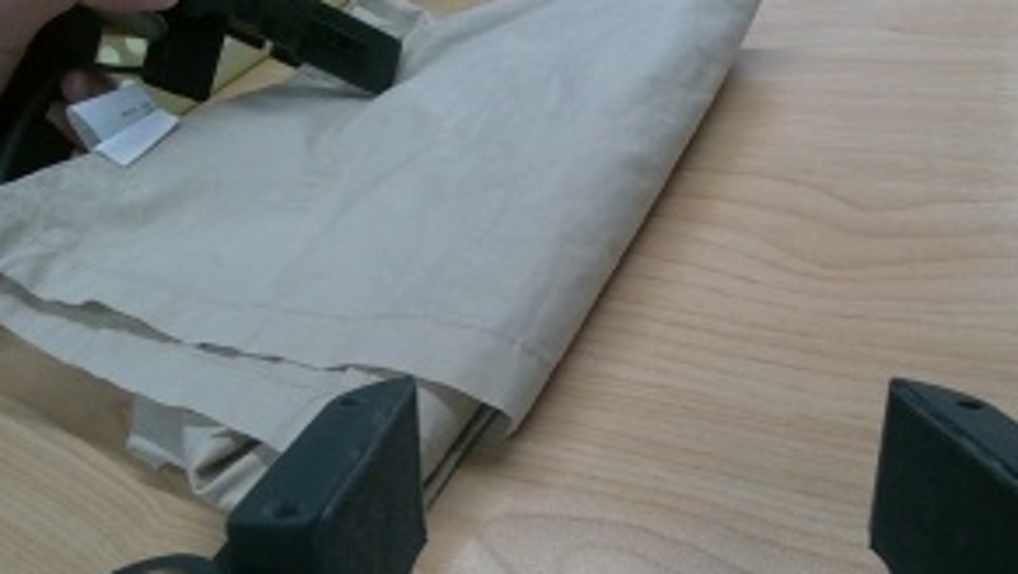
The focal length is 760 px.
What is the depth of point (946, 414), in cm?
8.6
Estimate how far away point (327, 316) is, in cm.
18.7
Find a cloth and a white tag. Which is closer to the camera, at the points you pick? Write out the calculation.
Cloth: at (351, 239), depth ≈ 20.8 cm
White tag: at (117, 120), depth ≈ 26.0 cm
Compare the depths: 20.8 < 26.0
Closer: cloth
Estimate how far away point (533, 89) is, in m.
0.24
